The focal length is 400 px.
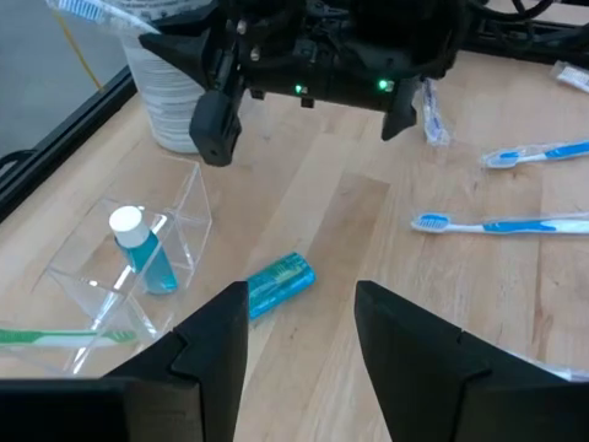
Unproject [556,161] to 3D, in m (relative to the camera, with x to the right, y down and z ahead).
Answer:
(0.271, -0.062, 0.433)

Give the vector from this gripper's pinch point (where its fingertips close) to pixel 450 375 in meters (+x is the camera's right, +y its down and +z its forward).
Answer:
(0.023, 0.003, -0.047)

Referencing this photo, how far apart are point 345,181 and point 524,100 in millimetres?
259

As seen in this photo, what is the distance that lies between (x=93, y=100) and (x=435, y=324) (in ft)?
1.682

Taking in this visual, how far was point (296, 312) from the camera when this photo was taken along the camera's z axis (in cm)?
32.4

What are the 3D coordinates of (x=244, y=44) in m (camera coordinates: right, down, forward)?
(-0.034, -0.119, 0.268)

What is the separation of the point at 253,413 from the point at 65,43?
2.655 metres

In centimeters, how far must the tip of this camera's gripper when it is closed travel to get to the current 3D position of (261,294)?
20.7

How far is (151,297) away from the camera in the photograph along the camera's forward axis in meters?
0.330

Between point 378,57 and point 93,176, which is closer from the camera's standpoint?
point 378,57

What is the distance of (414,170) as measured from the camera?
0.424m

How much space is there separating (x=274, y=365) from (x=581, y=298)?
0.253 meters

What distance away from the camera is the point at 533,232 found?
0.375m

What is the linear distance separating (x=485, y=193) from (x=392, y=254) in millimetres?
124

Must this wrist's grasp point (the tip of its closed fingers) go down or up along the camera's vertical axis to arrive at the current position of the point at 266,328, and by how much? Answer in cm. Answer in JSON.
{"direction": "down", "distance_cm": 6.5}

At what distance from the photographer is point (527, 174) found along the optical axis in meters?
0.421

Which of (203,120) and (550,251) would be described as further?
(550,251)

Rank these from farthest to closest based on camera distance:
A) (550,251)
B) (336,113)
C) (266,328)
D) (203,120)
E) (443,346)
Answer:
(336,113), (550,251), (266,328), (203,120), (443,346)

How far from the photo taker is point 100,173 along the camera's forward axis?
42.1 cm

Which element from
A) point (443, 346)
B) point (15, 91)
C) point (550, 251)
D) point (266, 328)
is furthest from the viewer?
point (15, 91)

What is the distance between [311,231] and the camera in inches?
14.76

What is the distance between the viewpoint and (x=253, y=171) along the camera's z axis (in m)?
0.423

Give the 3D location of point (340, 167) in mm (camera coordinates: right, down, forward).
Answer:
(48, -56, 427)

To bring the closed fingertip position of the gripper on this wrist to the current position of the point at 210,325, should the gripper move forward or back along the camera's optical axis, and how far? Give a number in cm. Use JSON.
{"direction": "back", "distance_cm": 3.4}

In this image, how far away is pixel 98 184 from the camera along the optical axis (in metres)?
0.410

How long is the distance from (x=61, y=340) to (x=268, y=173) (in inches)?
9.80
